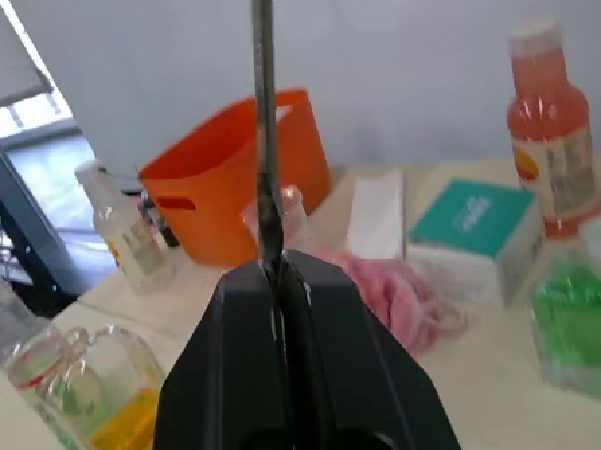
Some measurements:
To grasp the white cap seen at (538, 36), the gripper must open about 2.6 centimetres.
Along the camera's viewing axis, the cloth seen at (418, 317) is 44.8 centimetres out.
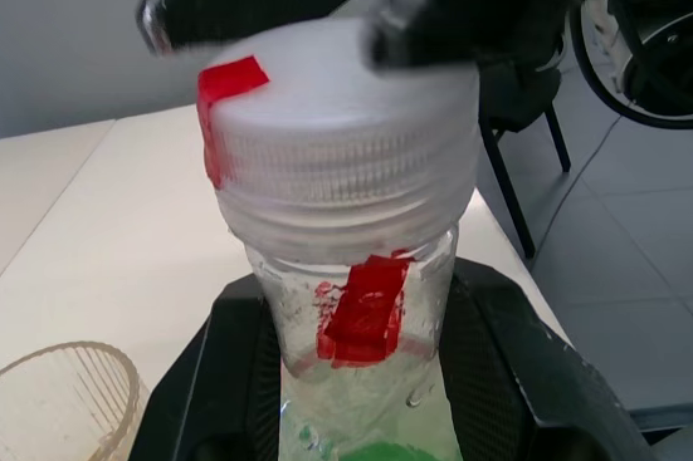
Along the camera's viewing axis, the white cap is 5.4 centimetres out.
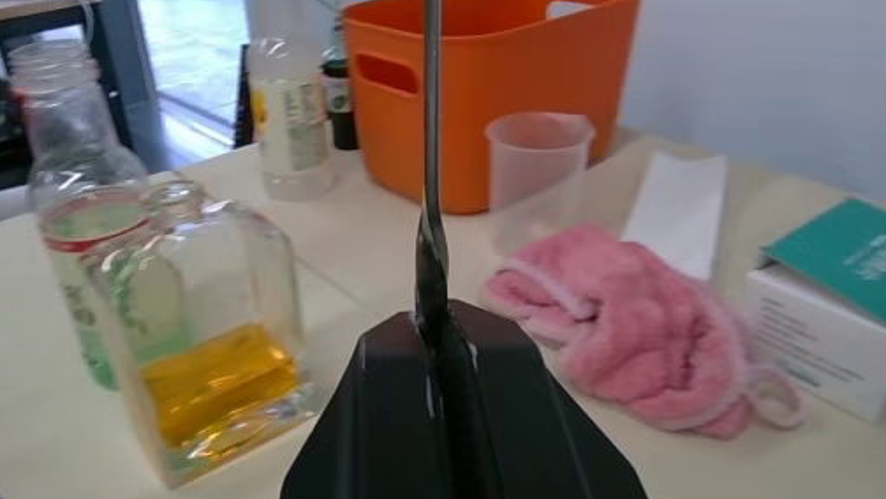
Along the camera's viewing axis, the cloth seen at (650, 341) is 35.6 centimetres out.
